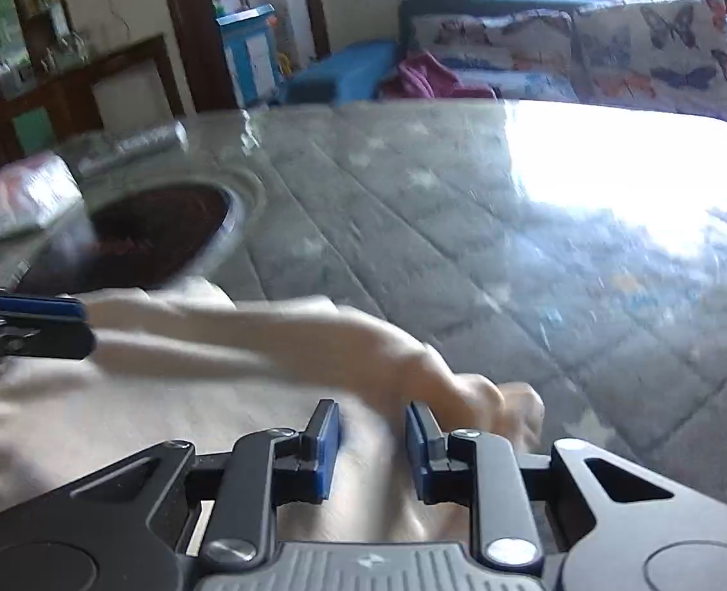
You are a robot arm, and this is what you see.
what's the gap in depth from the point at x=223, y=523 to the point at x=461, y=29 144.8cm.
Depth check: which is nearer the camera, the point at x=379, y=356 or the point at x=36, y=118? The point at x=379, y=356.
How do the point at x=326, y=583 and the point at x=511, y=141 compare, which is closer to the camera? The point at x=326, y=583.
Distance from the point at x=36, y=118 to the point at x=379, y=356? 368.8cm.
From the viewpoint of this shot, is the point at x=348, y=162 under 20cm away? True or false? False.
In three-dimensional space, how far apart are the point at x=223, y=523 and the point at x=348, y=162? 38.6cm.
